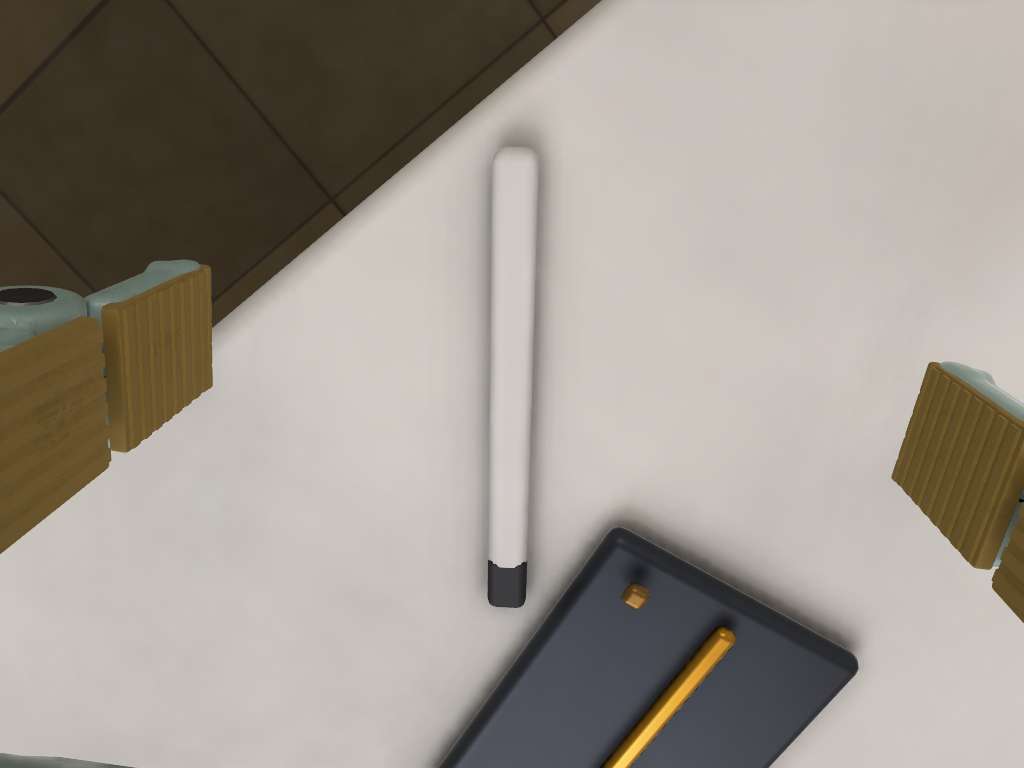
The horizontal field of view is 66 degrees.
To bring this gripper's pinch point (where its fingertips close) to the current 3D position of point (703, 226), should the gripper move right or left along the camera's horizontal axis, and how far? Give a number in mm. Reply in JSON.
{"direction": "right", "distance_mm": 43}

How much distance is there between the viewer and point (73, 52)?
2.985 ft

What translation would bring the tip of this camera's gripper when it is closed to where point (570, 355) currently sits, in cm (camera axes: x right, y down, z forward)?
(0.6, -0.6, 4.4)

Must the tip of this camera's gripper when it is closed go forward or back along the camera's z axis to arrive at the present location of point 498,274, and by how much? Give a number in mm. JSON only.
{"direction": "forward", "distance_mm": 28}

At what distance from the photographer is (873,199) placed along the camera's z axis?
223 mm

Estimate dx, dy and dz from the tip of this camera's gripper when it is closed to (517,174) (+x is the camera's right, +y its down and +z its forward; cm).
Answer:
(-1.0, -5.5, 1.8)

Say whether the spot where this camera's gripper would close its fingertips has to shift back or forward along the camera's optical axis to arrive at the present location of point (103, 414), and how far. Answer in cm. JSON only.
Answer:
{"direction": "back", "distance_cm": 4.6}

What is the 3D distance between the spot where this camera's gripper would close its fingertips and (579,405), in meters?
0.051

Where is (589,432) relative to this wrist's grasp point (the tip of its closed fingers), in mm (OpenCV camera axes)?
(13, 18, 52)

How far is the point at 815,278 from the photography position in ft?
0.758

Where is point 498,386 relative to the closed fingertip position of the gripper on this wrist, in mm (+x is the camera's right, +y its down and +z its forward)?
(-16, 4, 40)

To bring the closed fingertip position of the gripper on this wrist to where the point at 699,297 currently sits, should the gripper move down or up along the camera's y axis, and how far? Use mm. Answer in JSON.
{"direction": "up", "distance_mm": 23}

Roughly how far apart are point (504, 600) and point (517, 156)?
0.471 feet

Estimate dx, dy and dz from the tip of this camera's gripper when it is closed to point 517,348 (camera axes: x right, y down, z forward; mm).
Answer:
(-10, -8, 35)

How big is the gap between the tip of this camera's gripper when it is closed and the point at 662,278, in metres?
0.055

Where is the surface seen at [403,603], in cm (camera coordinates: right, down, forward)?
(-3.8, 7.7, 27.9)

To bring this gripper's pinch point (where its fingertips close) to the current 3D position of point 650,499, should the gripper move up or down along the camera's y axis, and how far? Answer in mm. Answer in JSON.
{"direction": "down", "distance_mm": 41}

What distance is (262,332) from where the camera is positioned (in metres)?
0.247
